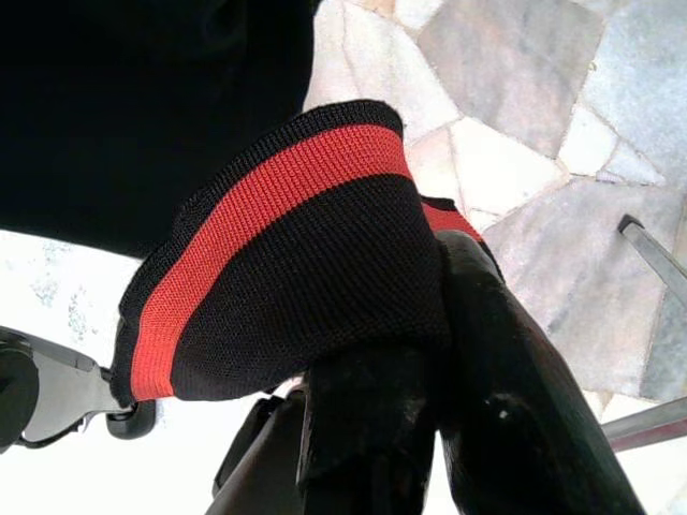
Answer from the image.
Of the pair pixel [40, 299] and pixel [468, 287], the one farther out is pixel [40, 299].
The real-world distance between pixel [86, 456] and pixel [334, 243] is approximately 78.7cm.
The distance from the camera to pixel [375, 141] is 6.6cm.
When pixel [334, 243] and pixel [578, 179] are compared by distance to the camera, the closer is pixel [334, 243].
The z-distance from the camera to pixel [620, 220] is 68.9cm.
